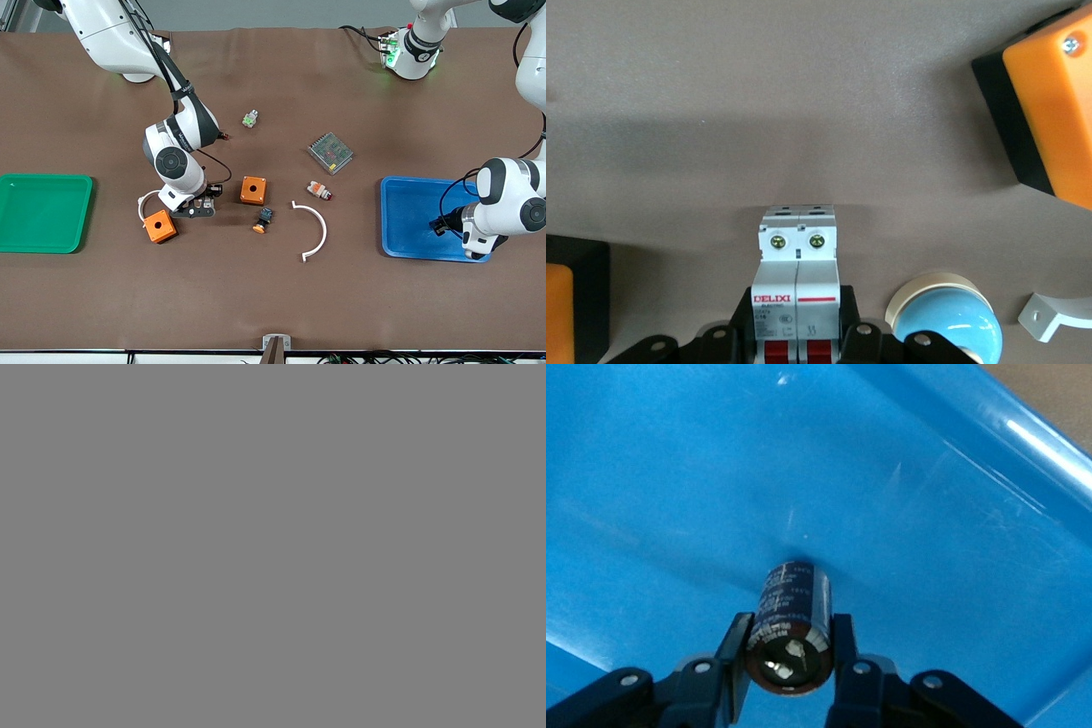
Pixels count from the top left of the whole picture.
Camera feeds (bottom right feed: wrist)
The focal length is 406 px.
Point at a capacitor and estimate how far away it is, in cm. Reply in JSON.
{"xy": [790, 614], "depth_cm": 14.0}
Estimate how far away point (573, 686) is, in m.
0.212
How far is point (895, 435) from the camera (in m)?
0.164
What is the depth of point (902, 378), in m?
0.137
